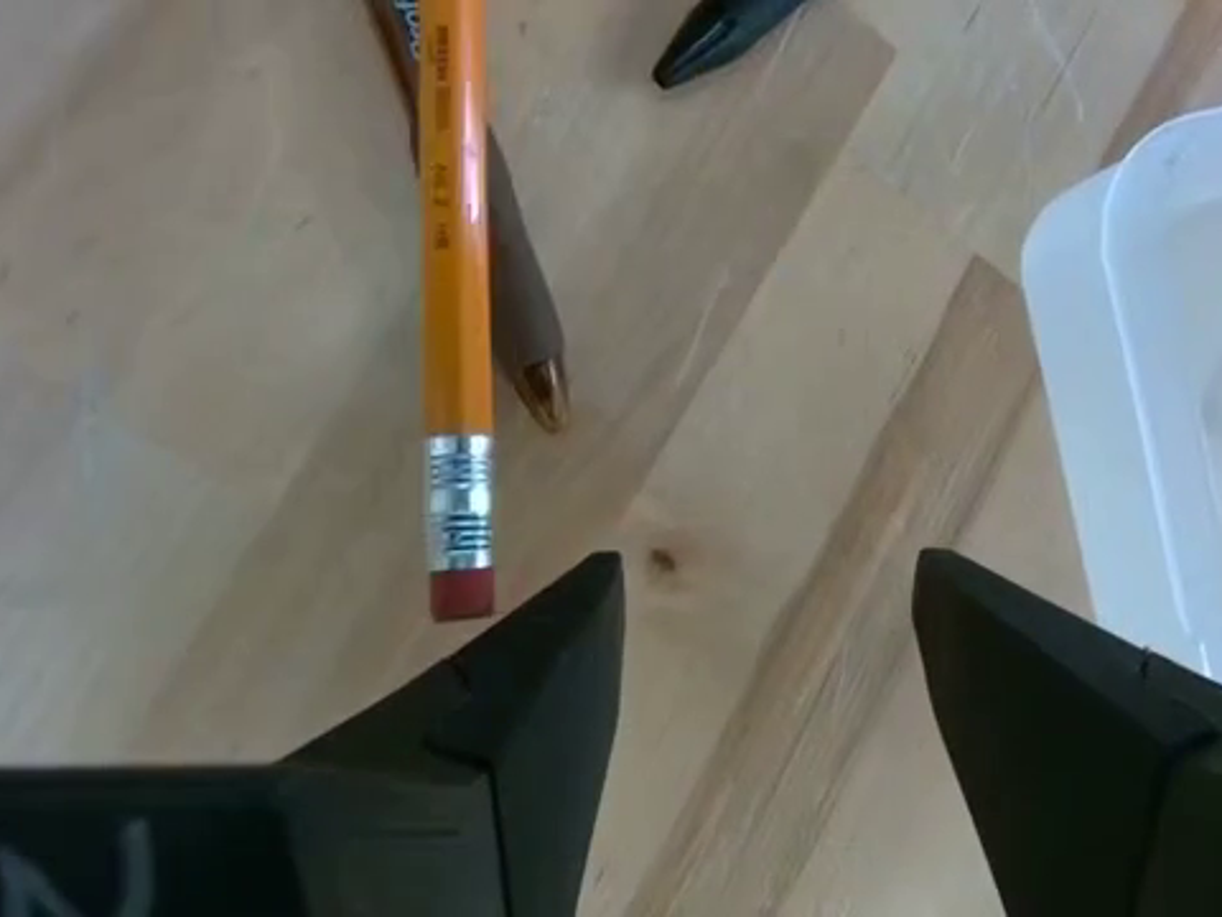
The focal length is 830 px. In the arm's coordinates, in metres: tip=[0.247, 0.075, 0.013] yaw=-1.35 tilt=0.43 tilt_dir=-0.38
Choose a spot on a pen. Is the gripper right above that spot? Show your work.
Pen: pixel (525, 329)
Going straight down, the gripper lands at: (738, 572)
Offset right in the picture ≈ -0.034 m
Offset up in the picture ≈ 0.036 m
Picture right, in the arm's axes = (cos(yaw), sin(yaw)) = (cos(-1.35), sin(-1.35)) = (0.219, -0.976)
Picture up, in the arm's axes = (-sin(yaw), cos(yaw)) = (0.976, 0.219)
Move = offset right · picture right + offset up · picture up = -0.034 · (0.219, -0.976) + 0.036 · (0.976, 0.219) = (0.028, 0.041) m
Target = tip + move = (0.247, 0.075) + (0.028, 0.041) = (0.275, 0.116) m
Length of the move = √(0.028² + 0.041²) = 0.050 m
Lined up (within 0.02 m)? 0.050 ≥ 0.02, so no
